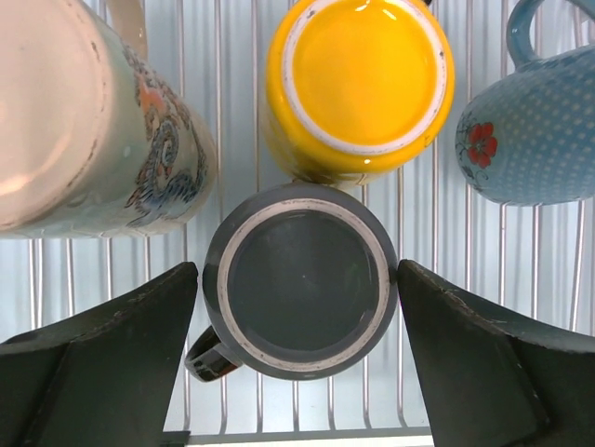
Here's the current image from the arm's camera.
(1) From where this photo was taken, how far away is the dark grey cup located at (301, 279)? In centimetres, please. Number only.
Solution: 14.8
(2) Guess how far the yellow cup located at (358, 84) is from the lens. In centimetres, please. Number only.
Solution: 14.9
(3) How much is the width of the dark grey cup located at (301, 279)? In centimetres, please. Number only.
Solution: 8.0
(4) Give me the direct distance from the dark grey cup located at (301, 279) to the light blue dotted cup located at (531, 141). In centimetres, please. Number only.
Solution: 13.2
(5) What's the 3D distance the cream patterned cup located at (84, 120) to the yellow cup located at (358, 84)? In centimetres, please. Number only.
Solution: 10.2
